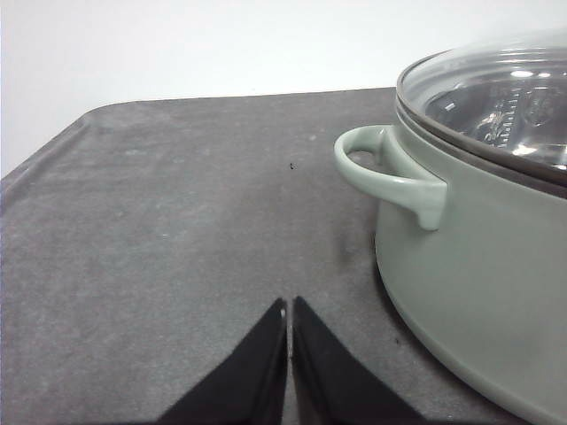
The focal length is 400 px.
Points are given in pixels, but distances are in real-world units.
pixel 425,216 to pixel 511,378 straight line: 3.3 inches
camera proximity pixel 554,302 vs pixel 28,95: pixel 554,302
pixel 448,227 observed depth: 7.1 inches
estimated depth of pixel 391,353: 9.9 inches
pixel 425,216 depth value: 7.3 inches
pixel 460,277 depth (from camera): 7.3 inches
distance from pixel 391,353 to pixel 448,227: 4.3 inches
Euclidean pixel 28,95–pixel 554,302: 33.1 inches
